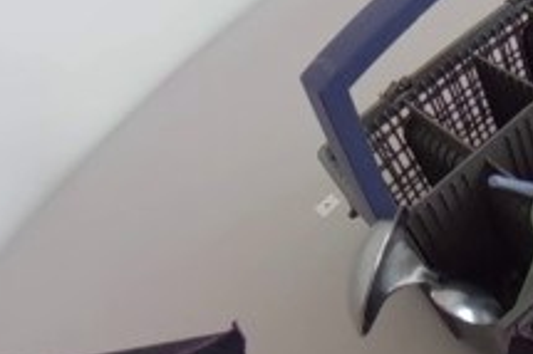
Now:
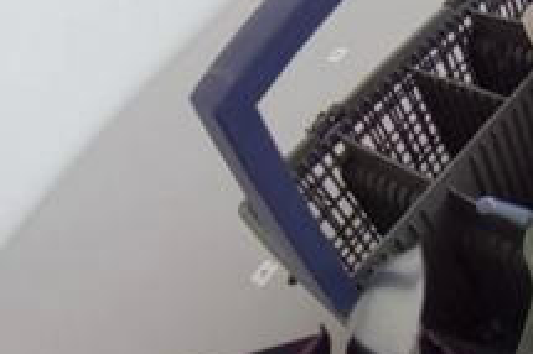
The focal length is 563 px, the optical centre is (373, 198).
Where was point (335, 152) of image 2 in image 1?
[401, 115]
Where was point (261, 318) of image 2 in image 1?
[315, 243]
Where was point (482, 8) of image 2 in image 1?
out of view
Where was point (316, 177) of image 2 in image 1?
[382, 133]
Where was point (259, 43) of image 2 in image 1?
[356, 44]
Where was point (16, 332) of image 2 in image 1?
[92, 235]
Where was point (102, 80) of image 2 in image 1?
[192, 14]
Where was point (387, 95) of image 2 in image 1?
[449, 72]
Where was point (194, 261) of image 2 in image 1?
[266, 187]
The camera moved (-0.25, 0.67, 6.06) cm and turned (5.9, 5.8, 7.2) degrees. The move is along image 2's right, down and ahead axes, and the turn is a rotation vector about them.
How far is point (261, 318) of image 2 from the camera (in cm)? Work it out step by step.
Match in image 1: (315, 243)
Lens distortion: small
With the camera's turn undone = (315, 243) rotated by (-5.9, -5.8, -7.2) degrees = (265, 314)
Parallax in x = 265 - 261 = 4 px, too small to triangulate
Depth ~ 35.6 cm
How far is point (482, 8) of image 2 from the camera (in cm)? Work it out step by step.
Match in image 1: out of view, so can't triangulate
Depth ~ 28.3 cm
